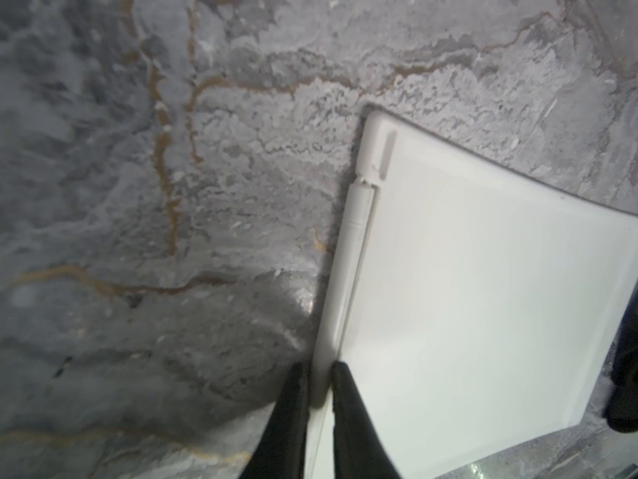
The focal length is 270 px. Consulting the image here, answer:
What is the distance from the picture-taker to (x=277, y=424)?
0.226 feet

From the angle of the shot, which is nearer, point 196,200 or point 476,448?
point 196,200

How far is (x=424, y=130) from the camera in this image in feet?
0.284

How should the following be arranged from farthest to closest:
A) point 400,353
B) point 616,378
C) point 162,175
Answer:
point 616,378
point 400,353
point 162,175

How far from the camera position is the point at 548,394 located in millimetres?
179

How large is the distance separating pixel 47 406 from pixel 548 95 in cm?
18.5

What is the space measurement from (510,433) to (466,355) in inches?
3.59

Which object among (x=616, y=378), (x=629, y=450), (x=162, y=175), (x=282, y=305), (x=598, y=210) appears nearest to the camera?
(x=162, y=175)

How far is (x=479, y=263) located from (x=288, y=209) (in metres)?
0.088

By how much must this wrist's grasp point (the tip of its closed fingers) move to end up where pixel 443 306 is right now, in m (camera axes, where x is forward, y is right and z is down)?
(0.016, 0.051, -0.021)

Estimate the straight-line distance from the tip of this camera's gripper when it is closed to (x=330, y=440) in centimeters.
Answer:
2.5

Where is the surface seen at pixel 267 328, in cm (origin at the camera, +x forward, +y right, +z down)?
(8.4, -1.6, 2.5)

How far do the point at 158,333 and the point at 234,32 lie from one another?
0.072m

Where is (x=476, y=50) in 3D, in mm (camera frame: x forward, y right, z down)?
(85, 51, -58)

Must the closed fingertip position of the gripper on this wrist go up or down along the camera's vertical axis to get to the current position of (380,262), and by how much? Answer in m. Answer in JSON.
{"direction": "up", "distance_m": 0.039}

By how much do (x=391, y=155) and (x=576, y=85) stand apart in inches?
3.64

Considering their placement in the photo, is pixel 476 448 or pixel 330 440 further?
pixel 476 448

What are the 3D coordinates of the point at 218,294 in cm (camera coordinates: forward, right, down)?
(7.5, -2.8, 1.4)

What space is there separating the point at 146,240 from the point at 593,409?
0.340 metres

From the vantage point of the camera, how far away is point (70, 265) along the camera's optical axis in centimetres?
6.1

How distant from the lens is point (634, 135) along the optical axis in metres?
0.133

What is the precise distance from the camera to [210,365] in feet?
0.261

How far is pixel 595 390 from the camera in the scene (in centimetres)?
21.6

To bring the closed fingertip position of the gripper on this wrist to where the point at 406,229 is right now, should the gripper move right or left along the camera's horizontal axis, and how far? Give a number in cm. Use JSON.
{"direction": "right", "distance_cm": 3.1}

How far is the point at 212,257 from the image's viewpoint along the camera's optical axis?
0.237ft

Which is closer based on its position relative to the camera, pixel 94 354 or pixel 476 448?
pixel 94 354

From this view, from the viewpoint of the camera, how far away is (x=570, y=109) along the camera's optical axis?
110 mm
